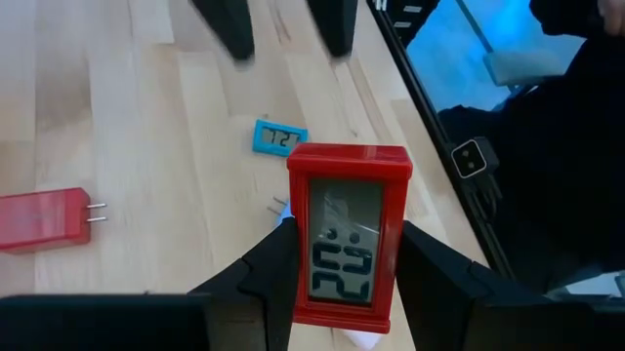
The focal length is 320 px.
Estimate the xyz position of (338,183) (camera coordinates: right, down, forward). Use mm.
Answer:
(7, 1, 92)

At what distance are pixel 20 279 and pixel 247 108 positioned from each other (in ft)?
0.88

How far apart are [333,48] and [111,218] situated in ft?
0.89

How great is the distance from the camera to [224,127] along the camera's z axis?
37.2cm

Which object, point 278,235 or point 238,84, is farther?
point 238,84

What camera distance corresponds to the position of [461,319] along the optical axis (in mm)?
62

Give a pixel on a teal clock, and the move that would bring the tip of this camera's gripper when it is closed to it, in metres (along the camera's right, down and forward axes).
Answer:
[278,136], offset (-0.053, -0.068, 0.265)

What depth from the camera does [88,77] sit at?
0.35 meters

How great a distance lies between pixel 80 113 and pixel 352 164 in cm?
35.7

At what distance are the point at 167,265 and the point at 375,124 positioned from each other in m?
0.31

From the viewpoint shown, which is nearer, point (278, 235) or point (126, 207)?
point (278, 235)

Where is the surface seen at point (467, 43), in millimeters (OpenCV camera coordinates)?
(971, -867, 2005)

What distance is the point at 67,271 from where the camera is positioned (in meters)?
0.27

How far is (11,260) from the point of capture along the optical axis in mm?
261

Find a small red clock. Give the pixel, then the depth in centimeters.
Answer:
(348, 234), 9.8 centimeters

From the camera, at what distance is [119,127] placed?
1.096 ft

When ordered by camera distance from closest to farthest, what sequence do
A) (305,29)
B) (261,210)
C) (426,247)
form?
(426,247) → (261,210) → (305,29)

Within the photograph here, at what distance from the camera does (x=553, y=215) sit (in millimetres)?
597

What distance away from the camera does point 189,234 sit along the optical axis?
12.27 inches
